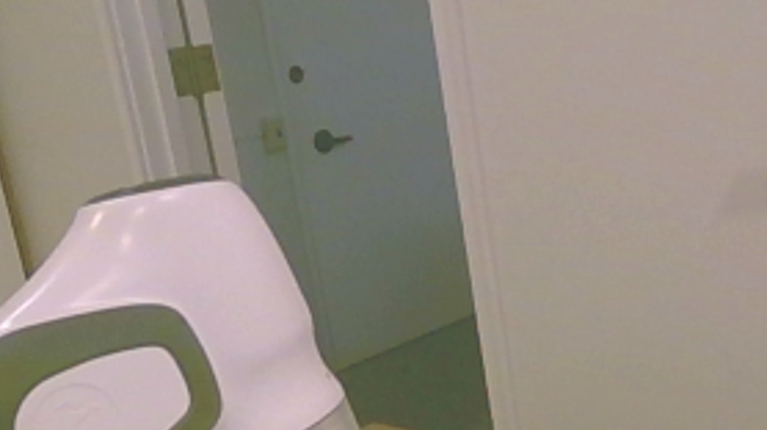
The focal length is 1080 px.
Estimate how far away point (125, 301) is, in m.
0.46
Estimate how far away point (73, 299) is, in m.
0.45
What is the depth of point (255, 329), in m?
0.49
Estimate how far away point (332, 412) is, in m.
0.52
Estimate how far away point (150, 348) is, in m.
0.45
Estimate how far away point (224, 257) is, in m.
0.48
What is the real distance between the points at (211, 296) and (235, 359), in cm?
3.1
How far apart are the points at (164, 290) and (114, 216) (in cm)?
3.9
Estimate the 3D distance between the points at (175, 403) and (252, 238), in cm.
8.7
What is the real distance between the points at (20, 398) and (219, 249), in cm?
10.7
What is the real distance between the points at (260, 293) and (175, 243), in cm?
4.4
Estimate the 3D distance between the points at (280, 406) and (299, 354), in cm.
2.7
